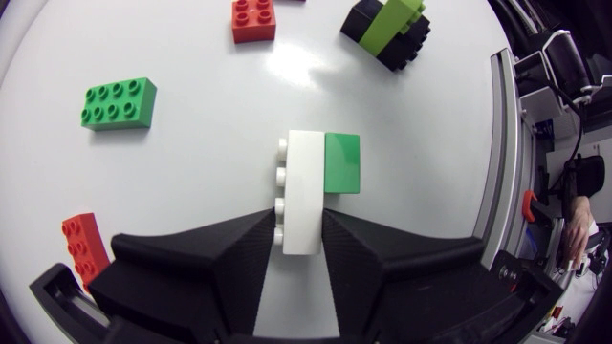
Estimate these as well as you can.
how long the green brick at (340, 142) is? I need it in cm. Use a full sentence.
=> At its longest, the green brick at (340, 142) measures roughly 3.3 centimetres.
